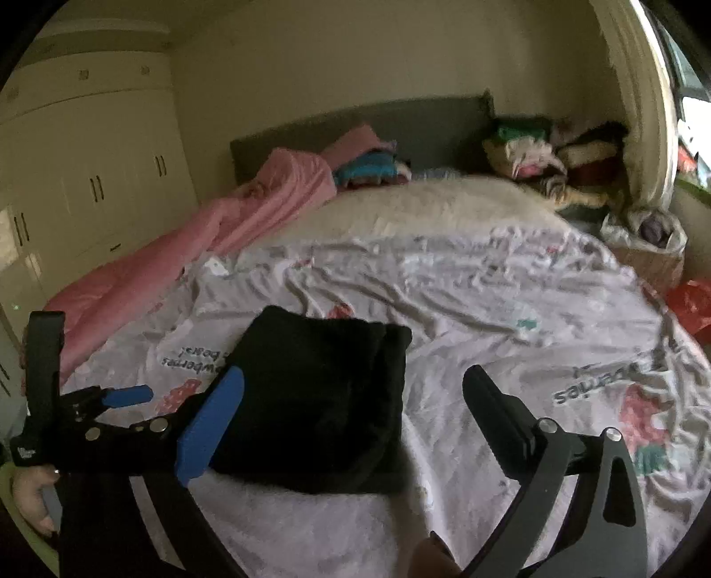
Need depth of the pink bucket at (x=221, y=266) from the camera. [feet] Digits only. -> Not in the image.
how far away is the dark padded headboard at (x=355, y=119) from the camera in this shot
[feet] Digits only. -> 5.7
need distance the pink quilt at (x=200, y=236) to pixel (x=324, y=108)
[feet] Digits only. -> 5.5
